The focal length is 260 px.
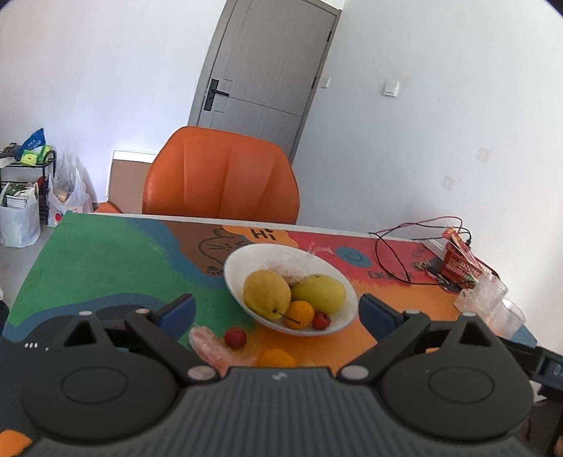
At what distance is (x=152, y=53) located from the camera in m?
1.287

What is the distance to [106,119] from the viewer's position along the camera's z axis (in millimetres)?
1387

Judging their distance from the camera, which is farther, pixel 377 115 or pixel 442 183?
pixel 377 115

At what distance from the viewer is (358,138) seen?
141.4cm

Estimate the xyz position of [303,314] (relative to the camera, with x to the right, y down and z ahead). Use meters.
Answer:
(0.031, 0.100, 0.315)

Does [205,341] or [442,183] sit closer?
[205,341]

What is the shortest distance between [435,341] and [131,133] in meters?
1.950

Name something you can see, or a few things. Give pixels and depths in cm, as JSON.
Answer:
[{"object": "white bowl", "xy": [246, 253], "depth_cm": 41.4}, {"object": "small red fruit", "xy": [322, 320], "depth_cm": 32.5}, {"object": "worktop", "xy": [106, 260], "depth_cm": 33.7}, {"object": "pear", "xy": [266, 294], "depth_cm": 30.3}]

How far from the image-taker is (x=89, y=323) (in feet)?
0.232

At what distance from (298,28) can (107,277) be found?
207.7 centimetres

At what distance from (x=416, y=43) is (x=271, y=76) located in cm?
107.8

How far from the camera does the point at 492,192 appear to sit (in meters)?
0.718

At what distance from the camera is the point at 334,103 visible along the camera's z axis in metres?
1.628

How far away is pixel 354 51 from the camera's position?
56.11 inches

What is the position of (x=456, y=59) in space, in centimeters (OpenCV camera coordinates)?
(81.8, -79.9, 78.0)

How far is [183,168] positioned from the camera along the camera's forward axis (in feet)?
2.350

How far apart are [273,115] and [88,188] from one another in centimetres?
152.5

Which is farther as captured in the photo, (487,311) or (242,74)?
(242,74)
